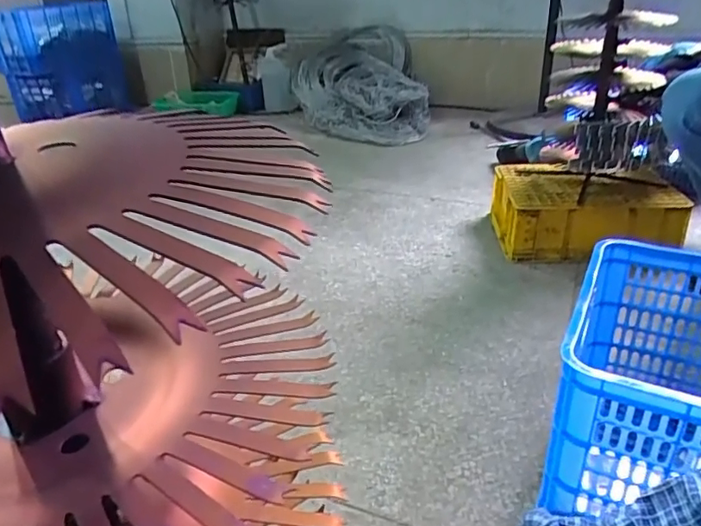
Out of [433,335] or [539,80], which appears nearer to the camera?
[433,335]

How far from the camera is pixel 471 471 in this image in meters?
0.789

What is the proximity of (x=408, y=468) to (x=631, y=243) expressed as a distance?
1.499ft

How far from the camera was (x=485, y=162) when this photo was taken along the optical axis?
1.996 metres

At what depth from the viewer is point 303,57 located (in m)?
2.733

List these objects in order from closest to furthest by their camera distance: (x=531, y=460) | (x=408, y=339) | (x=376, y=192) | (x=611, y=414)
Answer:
(x=611, y=414) < (x=531, y=460) < (x=408, y=339) < (x=376, y=192)

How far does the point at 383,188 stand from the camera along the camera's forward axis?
1823 millimetres

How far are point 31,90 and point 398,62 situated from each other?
1.688 meters

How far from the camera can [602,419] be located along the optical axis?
0.594 meters

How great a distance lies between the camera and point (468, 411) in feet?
2.931

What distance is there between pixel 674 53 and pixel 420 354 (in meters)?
0.953

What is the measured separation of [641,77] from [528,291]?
55.1 cm

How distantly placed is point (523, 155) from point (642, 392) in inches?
51.33

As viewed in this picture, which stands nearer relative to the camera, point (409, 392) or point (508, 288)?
point (409, 392)

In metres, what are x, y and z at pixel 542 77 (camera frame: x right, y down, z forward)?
(0.847, -0.818, 2.461)

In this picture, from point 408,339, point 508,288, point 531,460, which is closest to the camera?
point 531,460

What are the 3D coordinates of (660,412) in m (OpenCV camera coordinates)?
(0.308, 0.148, 0.557)

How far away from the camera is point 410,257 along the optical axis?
4.508ft

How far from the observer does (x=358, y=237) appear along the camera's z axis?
4.852ft

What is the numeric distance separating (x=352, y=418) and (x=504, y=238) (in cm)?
68.9

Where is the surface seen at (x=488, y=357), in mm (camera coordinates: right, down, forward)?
(252, 172, 1017)

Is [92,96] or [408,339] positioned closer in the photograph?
[408,339]

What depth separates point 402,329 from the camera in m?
1.109
